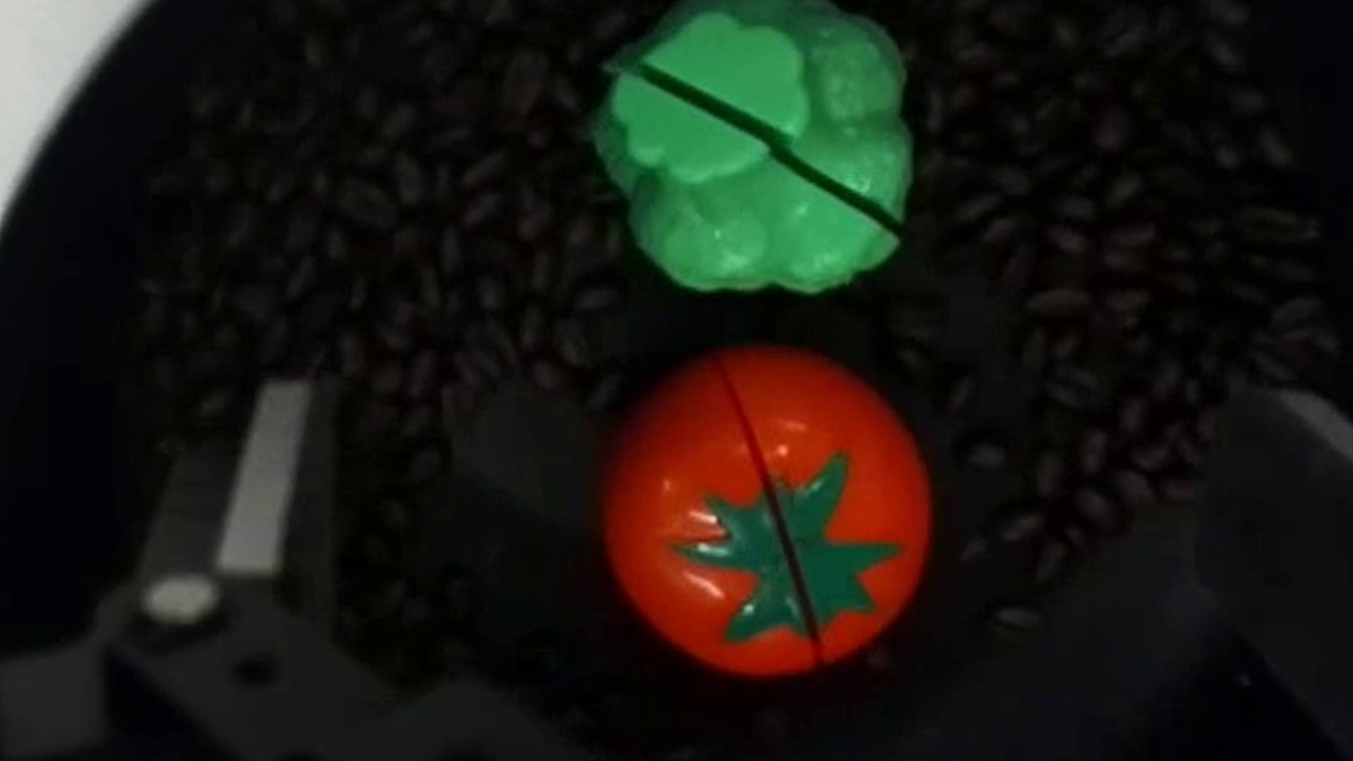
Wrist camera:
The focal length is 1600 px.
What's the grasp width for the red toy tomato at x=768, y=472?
Around 5.8 cm, I'd say.
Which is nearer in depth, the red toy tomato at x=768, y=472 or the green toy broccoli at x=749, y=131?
Pretty sure it's the green toy broccoli.
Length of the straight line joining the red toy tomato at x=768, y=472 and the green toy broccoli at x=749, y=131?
6.8 cm or so.
